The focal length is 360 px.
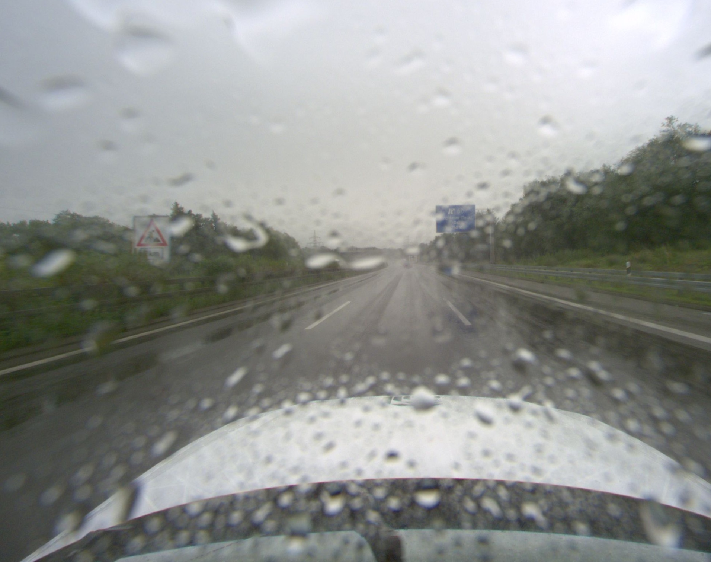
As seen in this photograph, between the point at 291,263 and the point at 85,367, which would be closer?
the point at 85,367

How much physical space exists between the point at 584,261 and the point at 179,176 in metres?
28.0

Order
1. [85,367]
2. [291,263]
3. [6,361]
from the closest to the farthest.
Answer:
[6,361] → [85,367] → [291,263]

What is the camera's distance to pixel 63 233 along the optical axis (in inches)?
491

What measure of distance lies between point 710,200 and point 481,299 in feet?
89.2

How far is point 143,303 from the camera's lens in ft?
36.2

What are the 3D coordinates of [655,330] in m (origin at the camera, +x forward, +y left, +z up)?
(6.64, -6.11, -1.02)

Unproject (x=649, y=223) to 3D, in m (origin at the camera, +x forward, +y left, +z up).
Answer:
(27.78, -25.47, 4.89)

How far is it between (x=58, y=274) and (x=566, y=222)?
51.6m

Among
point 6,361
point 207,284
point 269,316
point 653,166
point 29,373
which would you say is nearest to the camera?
point 6,361

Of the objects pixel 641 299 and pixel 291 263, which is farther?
pixel 291 263

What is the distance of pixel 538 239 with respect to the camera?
51241 mm

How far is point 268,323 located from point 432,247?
32646mm

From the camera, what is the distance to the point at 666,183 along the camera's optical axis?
84.6 feet

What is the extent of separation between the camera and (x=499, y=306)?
4691 centimetres

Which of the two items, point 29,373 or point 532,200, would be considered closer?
point 29,373

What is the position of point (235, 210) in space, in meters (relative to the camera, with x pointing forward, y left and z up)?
(13.84, 4.29, 2.57)

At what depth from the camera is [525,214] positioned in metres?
59.9

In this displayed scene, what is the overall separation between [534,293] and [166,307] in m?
13.5

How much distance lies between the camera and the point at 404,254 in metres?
49.6

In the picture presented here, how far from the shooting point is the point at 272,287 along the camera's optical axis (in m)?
20.4

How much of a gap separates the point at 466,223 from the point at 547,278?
2670cm

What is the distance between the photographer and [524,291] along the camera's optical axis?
1620cm
